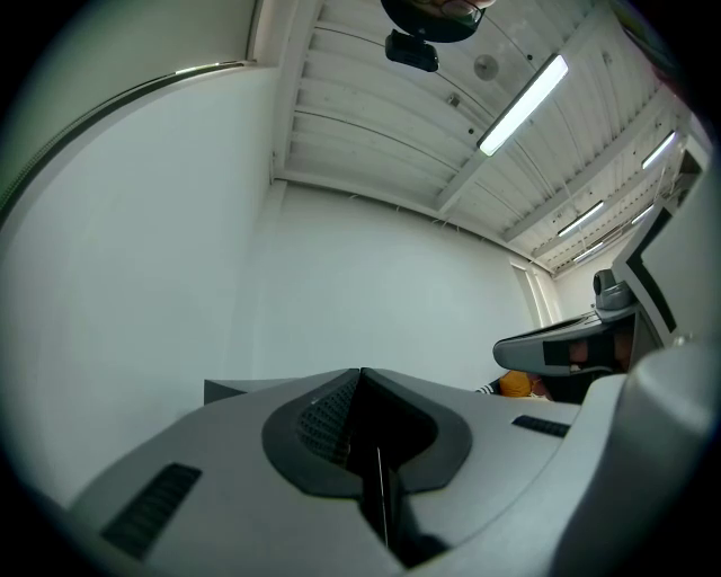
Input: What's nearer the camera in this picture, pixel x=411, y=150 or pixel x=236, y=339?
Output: pixel x=236, y=339
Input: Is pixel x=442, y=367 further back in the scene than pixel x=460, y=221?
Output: nope
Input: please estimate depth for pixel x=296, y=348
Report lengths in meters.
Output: approximately 1.1 m
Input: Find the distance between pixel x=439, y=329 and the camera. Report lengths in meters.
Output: approximately 1.5 m
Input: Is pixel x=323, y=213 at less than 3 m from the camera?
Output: yep
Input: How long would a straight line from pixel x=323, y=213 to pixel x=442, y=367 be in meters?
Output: approximately 1.9 m
